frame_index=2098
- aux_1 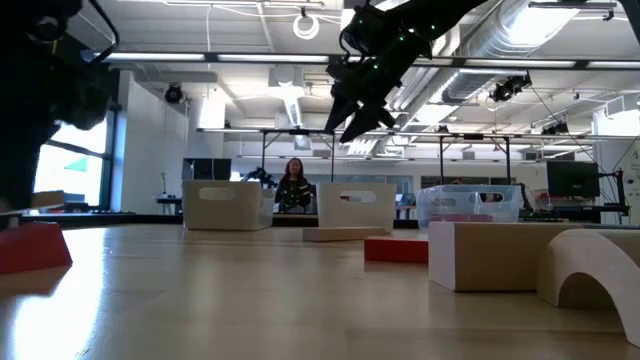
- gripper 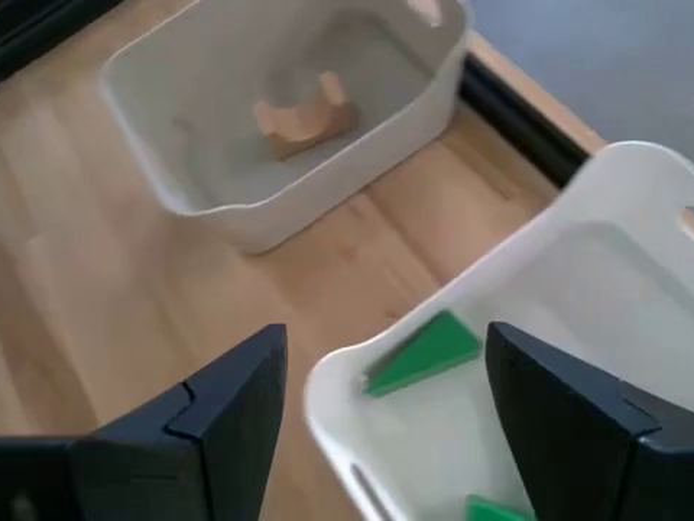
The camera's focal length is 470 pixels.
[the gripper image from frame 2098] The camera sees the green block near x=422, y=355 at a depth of 24cm.
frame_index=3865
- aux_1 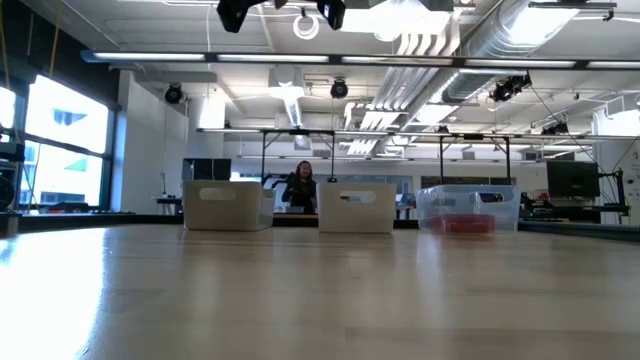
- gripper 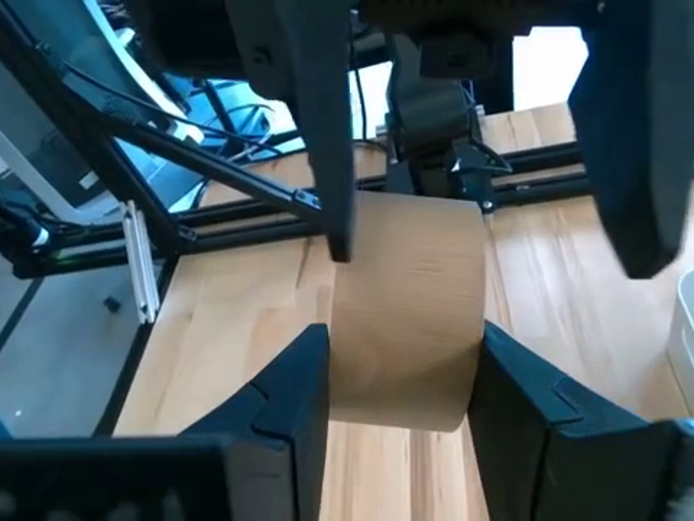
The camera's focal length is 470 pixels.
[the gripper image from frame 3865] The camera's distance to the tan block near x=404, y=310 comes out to 9cm.
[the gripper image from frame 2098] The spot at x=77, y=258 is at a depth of 34cm.
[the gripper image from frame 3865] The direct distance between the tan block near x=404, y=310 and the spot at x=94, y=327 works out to 199cm.
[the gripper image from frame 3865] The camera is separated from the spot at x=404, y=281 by 10cm.
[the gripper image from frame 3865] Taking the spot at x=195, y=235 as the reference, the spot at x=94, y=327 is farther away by 117cm.
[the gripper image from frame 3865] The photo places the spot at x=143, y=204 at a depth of 58cm.
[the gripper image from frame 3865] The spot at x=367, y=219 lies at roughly 10cm from the camera.
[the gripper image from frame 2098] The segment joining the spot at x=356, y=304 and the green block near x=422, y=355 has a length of 6cm.
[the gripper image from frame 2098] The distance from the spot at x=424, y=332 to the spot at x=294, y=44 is 24cm.
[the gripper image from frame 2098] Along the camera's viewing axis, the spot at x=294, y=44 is 35cm out.
